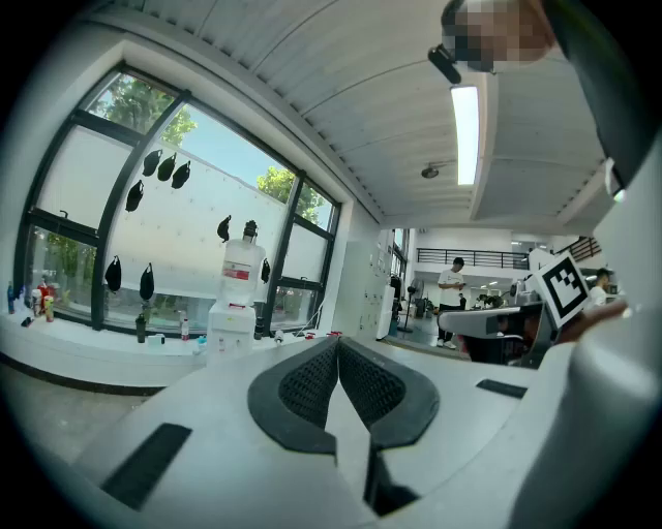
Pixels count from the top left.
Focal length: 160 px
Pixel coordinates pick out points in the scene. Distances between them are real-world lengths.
- The spot at pixel (x=423, y=128) and the spot at pixel (x=404, y=328): distance? A rough figure will do. Reply in plain English.
- About 3.8 metres apart.
- When you look at this picture and think about how far things are from the camera, which would you say is nearer, the spot at pixel (x=383, y=298) or the spot at pixel (x=262, y=329)? Reply in plain English.
- The spot at pixel (x=262, y=329) is nearer.
- For the spot at pixel (x=428, y=260) and the spot at pixel (x=423, y=314), whose distance to the camera is larger? Reply in plain English.
- The spot at pixel (x=428, y=260) lies farther out.
- Depth to the spot at pixel (x=423, y=128), please. A rough figure will do. Reply in plain English.
- It's 1.2 metres away.
- I need the actual distance from the spot at pixel (x=423, y=314) to the spot at pixel (x=262, y=329), not the on-screen one. A rough figure will do. Reply in plain English.
- The distance is about 5.9 metres.
- How far does the spot at pixel (x=404, y=328) lie from the point of view of this shot? A rough figure will do. Reply in plain English.
- Roughly 3.4 metres from the viewpoint.
